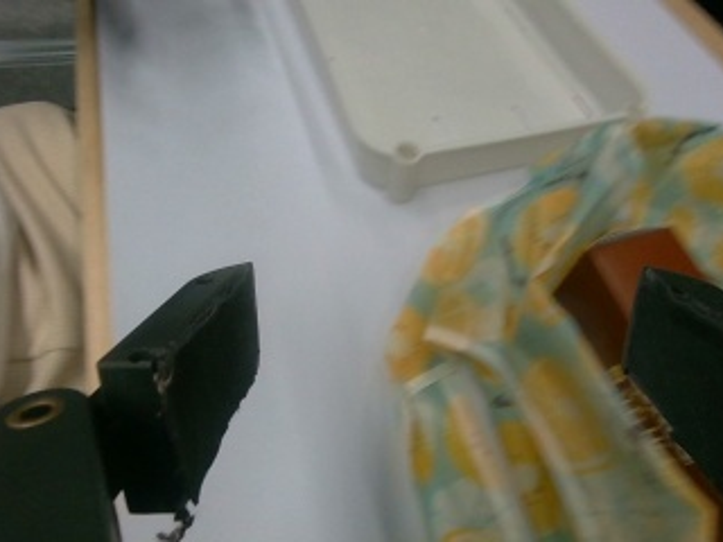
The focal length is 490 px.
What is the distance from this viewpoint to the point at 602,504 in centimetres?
19.0

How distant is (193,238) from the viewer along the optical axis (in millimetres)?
278

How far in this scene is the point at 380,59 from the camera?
371mm

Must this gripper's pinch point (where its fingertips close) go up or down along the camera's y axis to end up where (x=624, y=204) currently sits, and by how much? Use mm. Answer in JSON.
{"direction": "up", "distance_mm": 37}

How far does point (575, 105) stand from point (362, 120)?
0.538 ft

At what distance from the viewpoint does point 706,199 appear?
25.9 centimetres

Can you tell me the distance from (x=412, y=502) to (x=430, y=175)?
0.586 feet

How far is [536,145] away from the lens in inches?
11.79

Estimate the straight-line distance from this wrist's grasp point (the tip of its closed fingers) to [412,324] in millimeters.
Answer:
135

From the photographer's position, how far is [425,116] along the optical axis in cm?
34.1

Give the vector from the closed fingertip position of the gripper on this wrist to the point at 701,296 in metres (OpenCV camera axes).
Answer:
(0.040, -0.002, -0.035)

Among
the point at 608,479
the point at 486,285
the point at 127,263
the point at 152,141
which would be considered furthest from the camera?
the point at 152,141

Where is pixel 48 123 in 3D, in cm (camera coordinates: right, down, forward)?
(-22.6, -10.7, 36.8)

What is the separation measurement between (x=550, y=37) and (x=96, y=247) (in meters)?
0.362

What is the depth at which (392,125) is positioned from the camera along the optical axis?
33.4 centimetres

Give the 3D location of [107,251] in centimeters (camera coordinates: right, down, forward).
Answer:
(-13.5, -1.0, 27.1)

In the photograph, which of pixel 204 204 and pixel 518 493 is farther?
pixel 204 204

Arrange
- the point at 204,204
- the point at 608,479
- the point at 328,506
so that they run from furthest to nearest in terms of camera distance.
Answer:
the point at 204,204 → the point at 328,506 → the point at 608,479

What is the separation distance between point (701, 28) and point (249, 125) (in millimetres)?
457

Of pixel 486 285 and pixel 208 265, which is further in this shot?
pixel 208 265

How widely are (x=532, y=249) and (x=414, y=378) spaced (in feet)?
0.285

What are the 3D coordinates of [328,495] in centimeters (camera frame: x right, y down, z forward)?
(-1.4, 9.7, 21.4)

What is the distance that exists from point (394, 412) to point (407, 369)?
21 mm

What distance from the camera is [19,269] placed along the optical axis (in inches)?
11.72

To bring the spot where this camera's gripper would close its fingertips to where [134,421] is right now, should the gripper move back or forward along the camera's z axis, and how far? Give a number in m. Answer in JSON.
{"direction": "back", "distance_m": 0.045}

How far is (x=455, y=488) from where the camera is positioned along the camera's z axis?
0.208 metres
